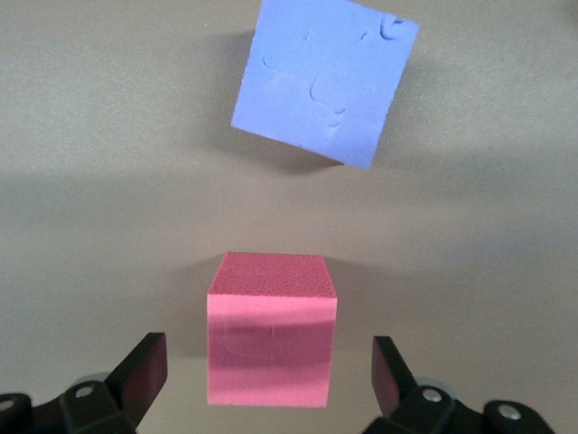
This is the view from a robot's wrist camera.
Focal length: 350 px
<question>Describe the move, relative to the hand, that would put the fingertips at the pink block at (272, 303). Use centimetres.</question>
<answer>0.2 cm to the right, 2.6 cm up, 0.5 cm back</answer>
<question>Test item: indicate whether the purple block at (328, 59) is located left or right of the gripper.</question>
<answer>right</answer>
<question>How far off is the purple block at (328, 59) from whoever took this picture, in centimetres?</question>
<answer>roughly 13.7 cm</answer>
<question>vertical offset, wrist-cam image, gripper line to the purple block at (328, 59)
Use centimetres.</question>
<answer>12.8 cm up</answer>
